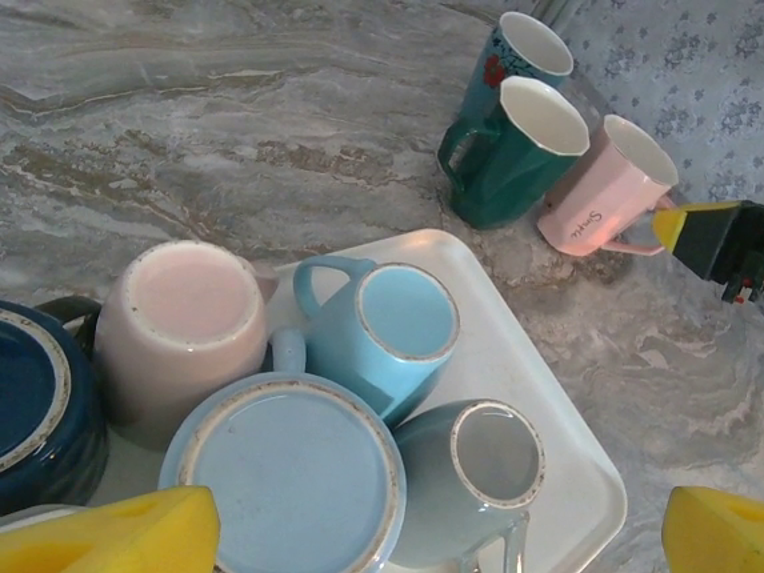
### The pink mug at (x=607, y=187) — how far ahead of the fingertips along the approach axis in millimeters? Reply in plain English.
The axial distance from the jaws to the pink mug at (x=607, y=187) is 362 mm.

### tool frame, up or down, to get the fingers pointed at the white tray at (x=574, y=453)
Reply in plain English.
For pointing at the white tray at (x=574, y=453), the required vertical shift in the end effector's frame is down.

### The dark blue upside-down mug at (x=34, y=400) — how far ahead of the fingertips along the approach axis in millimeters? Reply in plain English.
The axial distance from the jaws to the dark blue upside-down mug at (x=34, y=400) is 89 mm.

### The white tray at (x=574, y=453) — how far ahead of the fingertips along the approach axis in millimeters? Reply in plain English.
The axial distance from the jaws to the white tray at (x=574, y=453) is 244 mm.

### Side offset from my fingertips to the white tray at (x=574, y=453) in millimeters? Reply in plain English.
Measured left/right from the fingertips, the white tray at (x=574, y=453) sits 102 mm right.

